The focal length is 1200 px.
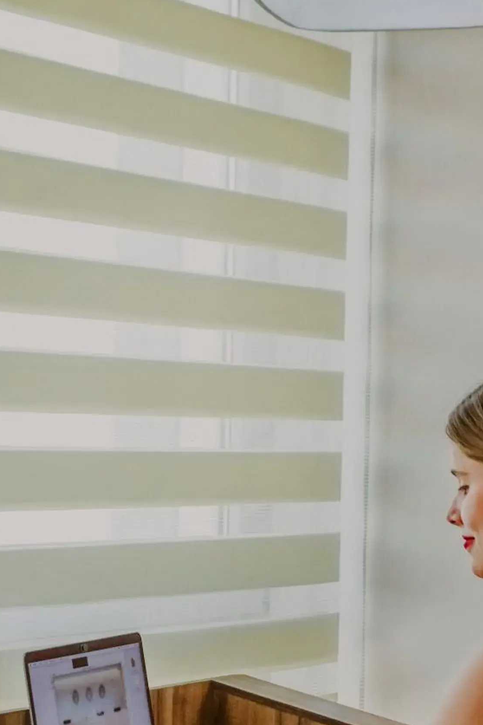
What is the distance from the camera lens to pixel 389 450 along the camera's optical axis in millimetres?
2299

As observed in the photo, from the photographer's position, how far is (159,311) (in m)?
2.01

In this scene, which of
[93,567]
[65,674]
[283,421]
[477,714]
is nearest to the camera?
[477,714]

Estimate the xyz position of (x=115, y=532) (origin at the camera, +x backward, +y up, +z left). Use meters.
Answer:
(-2.03, -0.29, 0.21)

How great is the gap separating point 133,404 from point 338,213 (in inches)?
23.6

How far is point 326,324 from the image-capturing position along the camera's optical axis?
227 centimetres

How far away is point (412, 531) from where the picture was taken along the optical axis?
7.33 feet

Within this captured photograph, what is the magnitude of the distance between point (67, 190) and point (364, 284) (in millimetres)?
688

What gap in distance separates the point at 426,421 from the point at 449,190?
427 mm

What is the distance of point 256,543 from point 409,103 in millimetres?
889

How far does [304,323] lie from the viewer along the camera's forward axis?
2.23m

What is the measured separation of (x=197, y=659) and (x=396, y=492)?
1.68 feet

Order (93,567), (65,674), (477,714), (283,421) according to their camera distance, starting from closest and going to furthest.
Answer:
1. (477,714)
2. (65,674)
3. (93,567)
4. (283,421)

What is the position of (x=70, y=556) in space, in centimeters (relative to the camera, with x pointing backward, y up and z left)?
(-189, -31, 27)

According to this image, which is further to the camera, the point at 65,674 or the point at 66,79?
the point at 66,79

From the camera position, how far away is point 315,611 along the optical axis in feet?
7.42

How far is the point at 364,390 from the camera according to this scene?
2338 millimetres

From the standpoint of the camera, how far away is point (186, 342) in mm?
2156

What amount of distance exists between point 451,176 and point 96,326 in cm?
71

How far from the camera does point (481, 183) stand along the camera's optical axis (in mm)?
2140

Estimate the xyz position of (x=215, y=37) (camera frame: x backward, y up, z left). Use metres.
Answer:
(-2.12, 0.57, 0.04)

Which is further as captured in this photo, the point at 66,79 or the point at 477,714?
the point at 66,79
